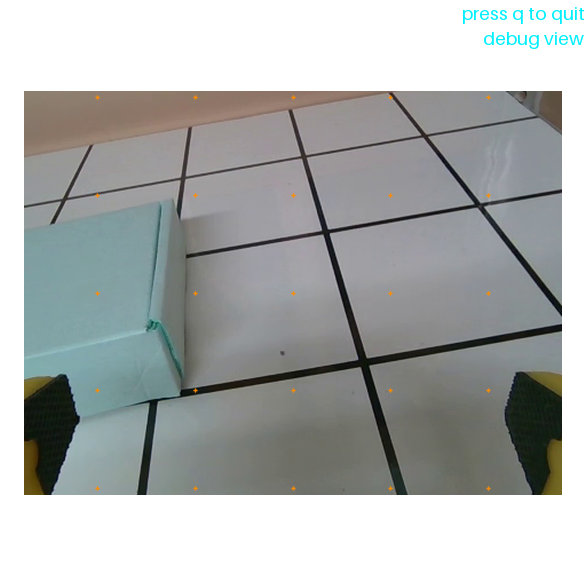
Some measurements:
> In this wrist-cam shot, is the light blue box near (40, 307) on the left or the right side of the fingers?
Should be left.
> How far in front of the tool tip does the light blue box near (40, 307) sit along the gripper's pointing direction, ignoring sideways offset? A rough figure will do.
The light blue box near (40, 307) is 103 mm ahead.
